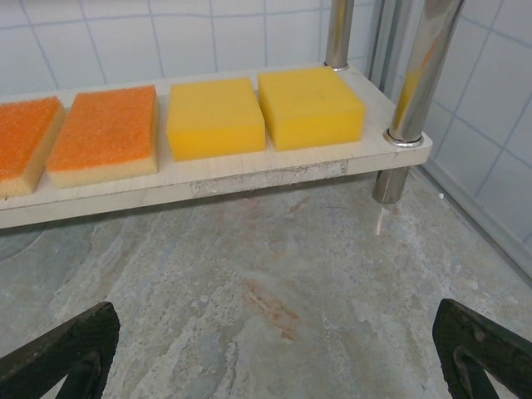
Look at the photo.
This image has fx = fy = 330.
What's the along-axis gap between the gripper tips and the yellow sponge at (311,108)? [cm] Leave out the unit.
Answer: 17.8
Would the jaws have to travel up or down in the wrist-cam image to be aimed directly at the yellow sponge at (311,108)?
Answer: up
What lateral correction lines the TCP up with the yellow sponge at (311,108)? [cm] Leave out the unit. Count right as positive.
Answer: 2.7
